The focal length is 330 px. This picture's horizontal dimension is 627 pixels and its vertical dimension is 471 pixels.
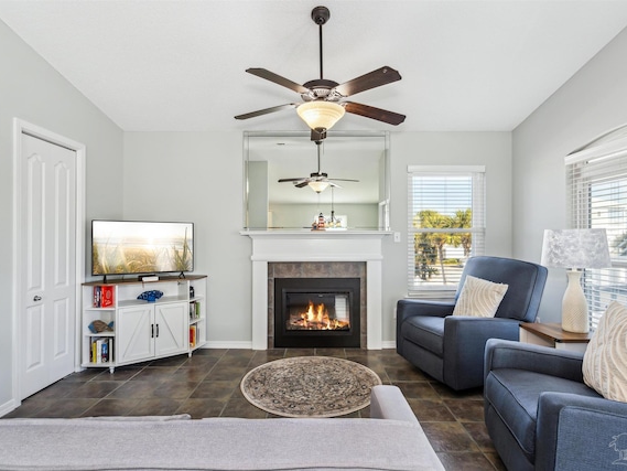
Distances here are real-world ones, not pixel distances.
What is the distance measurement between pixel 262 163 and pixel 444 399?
2953 mm

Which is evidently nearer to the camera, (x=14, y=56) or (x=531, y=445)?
(x=531, y=445)

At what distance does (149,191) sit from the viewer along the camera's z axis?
3914 mm

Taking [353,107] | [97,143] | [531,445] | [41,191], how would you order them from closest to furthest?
[531,445] → [353,107] → [41,191] → [97,143]

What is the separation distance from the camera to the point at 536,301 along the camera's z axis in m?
2.70

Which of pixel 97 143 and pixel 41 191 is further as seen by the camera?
pixel 97 143

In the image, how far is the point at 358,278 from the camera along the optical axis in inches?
151

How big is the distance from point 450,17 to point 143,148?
3372mm

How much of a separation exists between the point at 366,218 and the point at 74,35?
306 centimetres

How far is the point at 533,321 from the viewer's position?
2690 mm

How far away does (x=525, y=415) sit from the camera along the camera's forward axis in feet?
4.96

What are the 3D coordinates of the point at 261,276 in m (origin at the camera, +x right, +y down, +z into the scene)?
(-0.59, 0.47, 3.82)

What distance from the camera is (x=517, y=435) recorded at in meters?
1.53

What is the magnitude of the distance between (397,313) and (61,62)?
147 inches

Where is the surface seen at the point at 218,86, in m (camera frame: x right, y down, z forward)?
(-0.88, -1.39, 3.13)

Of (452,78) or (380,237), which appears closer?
(452,78)

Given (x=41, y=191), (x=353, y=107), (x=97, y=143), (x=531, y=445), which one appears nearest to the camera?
(x=531, y=445)

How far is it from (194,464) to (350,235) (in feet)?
10.7

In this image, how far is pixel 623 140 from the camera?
2386mm

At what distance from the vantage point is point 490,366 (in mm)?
1961

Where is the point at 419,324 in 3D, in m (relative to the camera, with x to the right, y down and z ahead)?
(0.95, 0.80, 2.99)

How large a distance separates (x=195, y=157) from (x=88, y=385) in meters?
2.50

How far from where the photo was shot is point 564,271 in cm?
303
